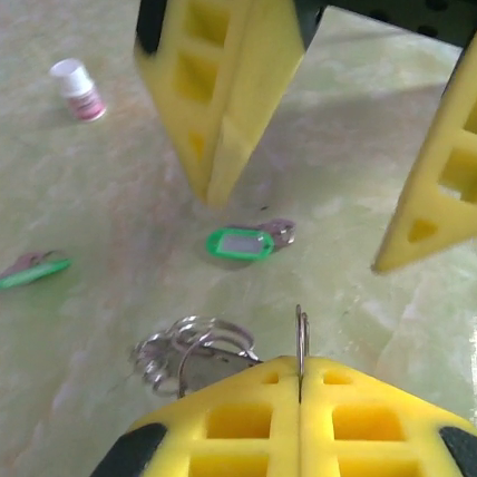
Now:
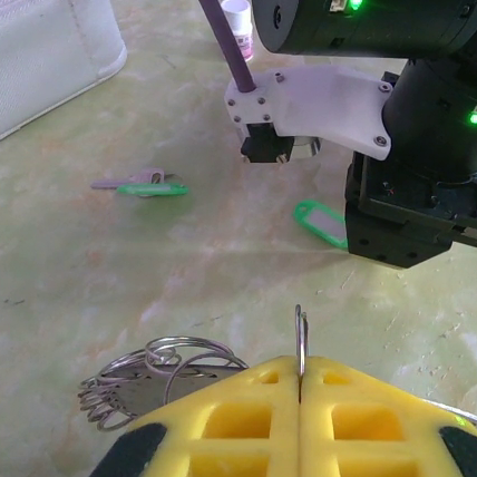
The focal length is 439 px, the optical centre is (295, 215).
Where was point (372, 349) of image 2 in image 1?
[285, 349]
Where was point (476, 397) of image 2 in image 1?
[389, 357]
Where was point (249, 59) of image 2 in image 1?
[99, 116]
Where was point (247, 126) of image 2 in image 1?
moved
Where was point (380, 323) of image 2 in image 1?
[286, 322]
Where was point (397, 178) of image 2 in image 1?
moved
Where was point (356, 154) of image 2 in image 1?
moved
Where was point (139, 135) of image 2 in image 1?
[8, 224]
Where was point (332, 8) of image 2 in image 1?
moved
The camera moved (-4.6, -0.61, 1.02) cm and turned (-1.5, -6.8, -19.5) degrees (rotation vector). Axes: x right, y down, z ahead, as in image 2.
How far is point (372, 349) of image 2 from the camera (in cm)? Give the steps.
Same point in image 1: (285, 349)
Lens distortion: small
With the camera's turn undone = (285, 349) rotated by (1.5, 6.8, 19.5) degrees = (294, 334)
Disparity in x = 294 − 372 = -78 px
Pixels from centre = 294 − 295 = -1 px
Depth = (focal length × move right − pixels from centre × move ahead) ÷ disparity = (439 × (-4.6) − (-1) × 1.02) ÷ (-78) = (-2019.4 − (-1.02)) ÷ (-78) = -2018.38 ÷ (-78) = 25.9 cm
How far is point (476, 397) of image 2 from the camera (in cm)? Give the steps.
Same point in image 1: (389, 357)
Lens distortion: small
With the camera's turn undone = (389, 357) rotated by (1.5, 6.8, 19.5) degrees = (390, 381)
Disparity in x = 390 − 476 = -86 px
Pixels from centre = 390 − 295 = 95 px
Depth = (focal length × move right − pixels from centre × move ahead) ÷ disparity = (439 × (-4.6) − 95 × 1.02) ÷ (-86) = (-2019.4 − 96.9) ÷ (-86) = -2116.3 ÷ (-86) = 24.6 cm
